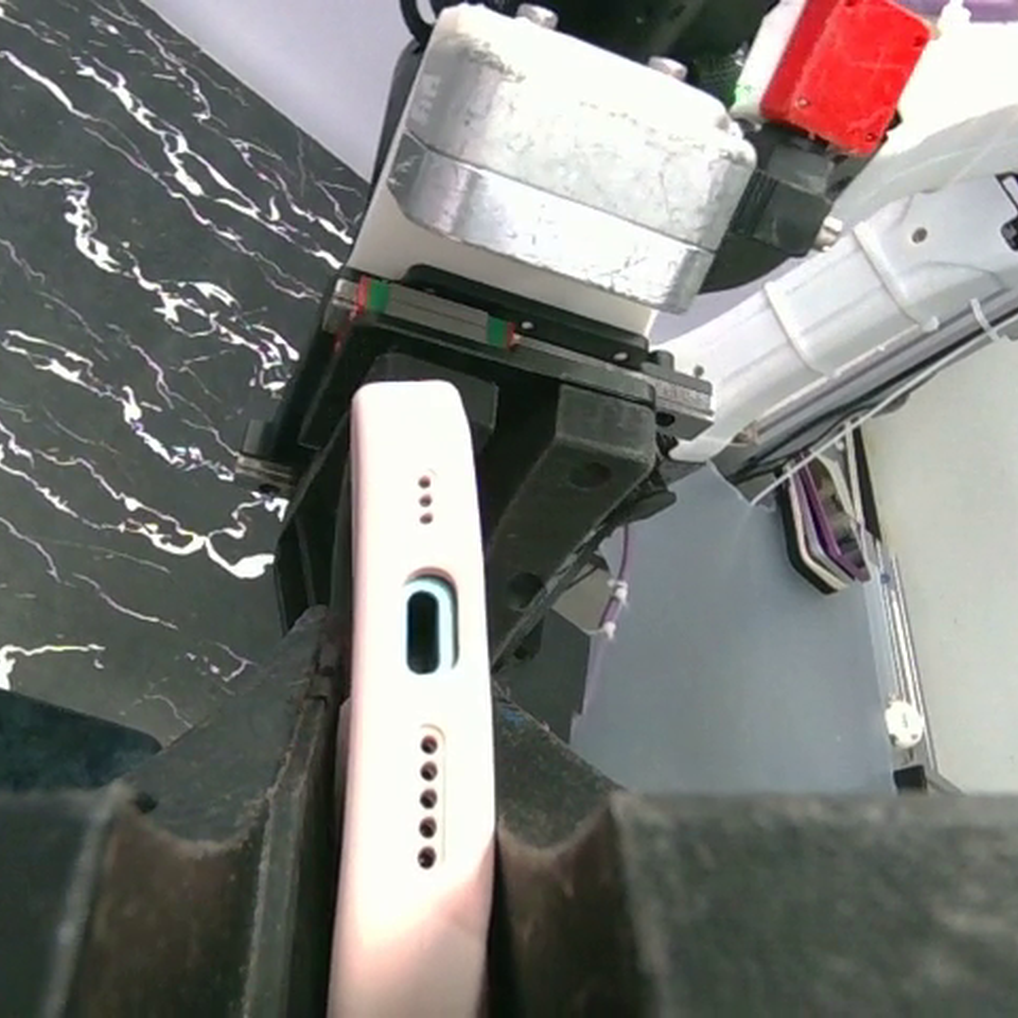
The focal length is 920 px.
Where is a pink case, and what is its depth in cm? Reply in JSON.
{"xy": [410, 934], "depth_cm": 6.8}
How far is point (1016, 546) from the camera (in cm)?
261.6
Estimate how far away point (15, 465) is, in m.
0.430
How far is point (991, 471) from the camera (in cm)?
283.9
